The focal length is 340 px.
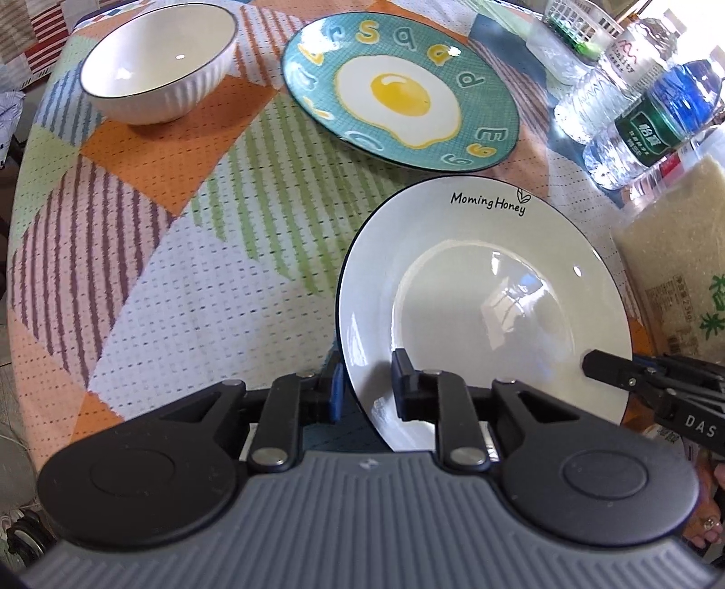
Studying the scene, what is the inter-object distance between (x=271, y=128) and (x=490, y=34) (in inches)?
14.15

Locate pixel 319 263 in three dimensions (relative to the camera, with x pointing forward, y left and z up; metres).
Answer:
(0.201, 0.028, 0.010)

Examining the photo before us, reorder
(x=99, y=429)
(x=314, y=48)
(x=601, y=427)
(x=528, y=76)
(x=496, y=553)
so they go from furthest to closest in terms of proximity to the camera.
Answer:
1. (x=528, y=76)
2. (x=314, y=48)
3. (x=99, y=429)
4. (x=601, y=427)
5. (x=496, y=553)

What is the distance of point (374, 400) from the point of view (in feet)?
0.477

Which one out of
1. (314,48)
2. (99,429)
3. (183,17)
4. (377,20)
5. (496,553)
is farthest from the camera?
(377,20)

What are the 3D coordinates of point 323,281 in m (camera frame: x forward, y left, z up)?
(0.198, 0.025, -0.001)

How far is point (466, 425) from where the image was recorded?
0.072 meters

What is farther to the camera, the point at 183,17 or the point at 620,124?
the point at 620,124

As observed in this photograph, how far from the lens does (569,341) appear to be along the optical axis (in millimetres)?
199

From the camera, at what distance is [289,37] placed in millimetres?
259

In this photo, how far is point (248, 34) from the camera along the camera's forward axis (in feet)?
0.819

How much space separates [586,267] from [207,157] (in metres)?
0.273

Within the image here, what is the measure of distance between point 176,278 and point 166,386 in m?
0.063

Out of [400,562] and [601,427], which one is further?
[601,427]

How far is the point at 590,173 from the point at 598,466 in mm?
362

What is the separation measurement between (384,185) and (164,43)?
21.5 centimetres

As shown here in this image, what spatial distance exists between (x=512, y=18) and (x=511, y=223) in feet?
1.601

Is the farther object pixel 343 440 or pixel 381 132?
pixel 381 132

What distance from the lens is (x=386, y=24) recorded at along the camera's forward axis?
27.0 cm

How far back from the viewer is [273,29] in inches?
10.18

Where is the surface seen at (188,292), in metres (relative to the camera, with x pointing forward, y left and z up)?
(0.175, 0.102, -0.007)

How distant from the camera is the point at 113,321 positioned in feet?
0.516

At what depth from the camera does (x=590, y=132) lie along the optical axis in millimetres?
290
